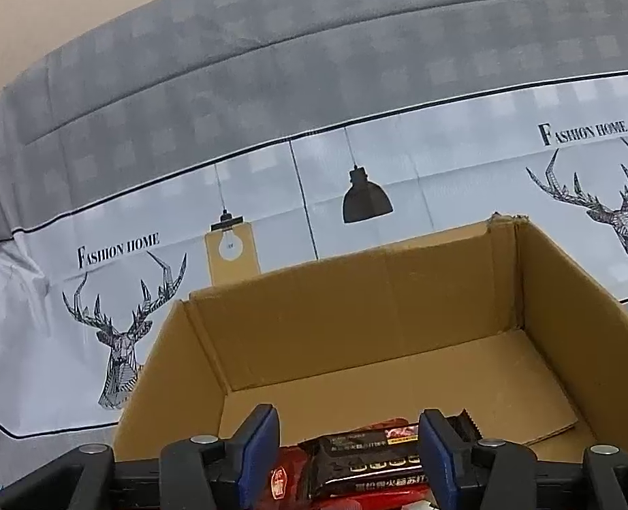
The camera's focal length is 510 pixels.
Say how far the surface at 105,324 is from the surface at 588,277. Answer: 54.2 cm
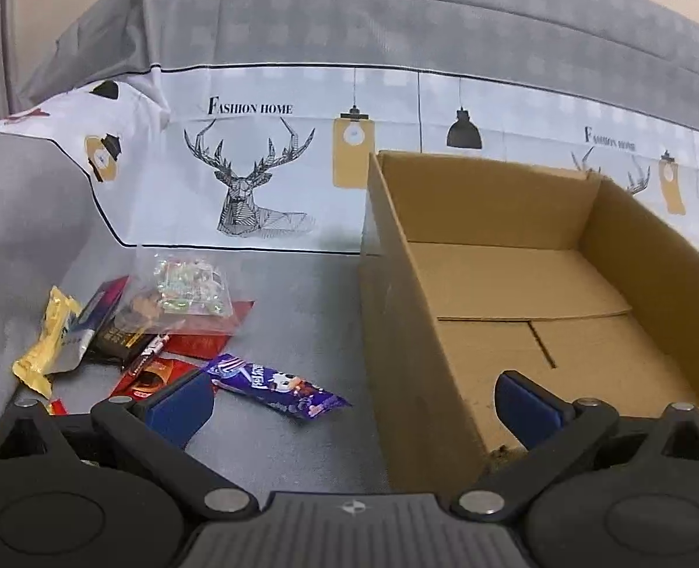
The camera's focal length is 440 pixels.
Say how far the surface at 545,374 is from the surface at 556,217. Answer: 22.0 cm
